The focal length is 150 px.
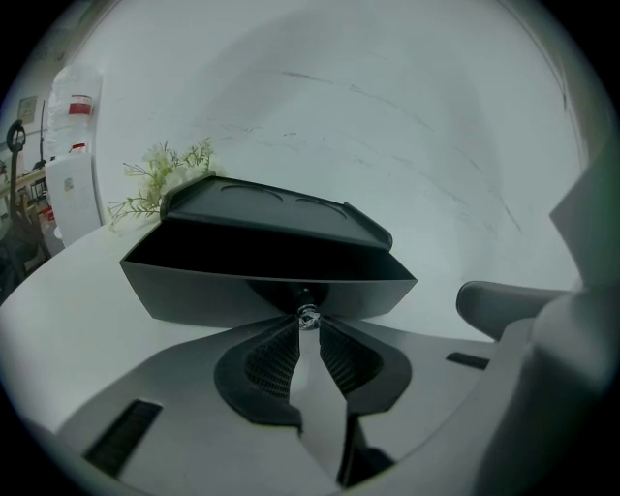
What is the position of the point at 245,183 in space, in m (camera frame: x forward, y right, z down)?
(0.179, -0.086, -0.085)

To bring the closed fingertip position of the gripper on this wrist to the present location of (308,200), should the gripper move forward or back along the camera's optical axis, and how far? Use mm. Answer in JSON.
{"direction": "forward", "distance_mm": 93}

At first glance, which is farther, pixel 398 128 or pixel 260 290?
pixel 398 128

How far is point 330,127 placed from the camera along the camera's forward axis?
22.5 centimetres

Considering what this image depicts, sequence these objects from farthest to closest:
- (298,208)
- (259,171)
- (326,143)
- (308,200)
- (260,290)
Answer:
(259,171) > (326,143) > (308,200) > (298,208) > (260,290)

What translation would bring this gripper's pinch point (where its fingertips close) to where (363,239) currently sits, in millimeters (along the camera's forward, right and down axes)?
(38, 49, -61)

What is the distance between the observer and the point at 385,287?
0.392ft

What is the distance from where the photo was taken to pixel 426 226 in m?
0.293

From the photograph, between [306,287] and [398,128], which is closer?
[306,287]

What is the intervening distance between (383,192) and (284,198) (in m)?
0.212

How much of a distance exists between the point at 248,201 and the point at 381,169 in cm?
25.4

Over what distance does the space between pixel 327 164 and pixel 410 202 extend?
0.195 metres

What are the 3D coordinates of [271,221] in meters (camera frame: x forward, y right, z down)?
(0.130, -0.035, -0.023)

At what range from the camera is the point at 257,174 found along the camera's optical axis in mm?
277

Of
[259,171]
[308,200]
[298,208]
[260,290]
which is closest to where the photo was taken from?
[260,290]

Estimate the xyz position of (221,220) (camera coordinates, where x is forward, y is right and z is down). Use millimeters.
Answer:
(112, -75, -22)

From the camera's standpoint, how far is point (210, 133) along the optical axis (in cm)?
23.5

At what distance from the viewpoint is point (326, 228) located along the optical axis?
147 mm

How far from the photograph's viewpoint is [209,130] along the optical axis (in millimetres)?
231

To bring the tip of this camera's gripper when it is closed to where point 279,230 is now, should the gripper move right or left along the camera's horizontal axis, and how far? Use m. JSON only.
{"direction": "left", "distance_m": 0.035}

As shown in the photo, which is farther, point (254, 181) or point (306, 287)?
point (254, 181)

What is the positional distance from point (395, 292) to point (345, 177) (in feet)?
0.750

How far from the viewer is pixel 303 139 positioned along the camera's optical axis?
24.0 centimetres

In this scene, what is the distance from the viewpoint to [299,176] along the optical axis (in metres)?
0.274

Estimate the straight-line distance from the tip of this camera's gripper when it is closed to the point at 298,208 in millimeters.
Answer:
110

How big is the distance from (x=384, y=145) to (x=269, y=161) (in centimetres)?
22.6

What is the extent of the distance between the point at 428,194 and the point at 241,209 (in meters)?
0.360
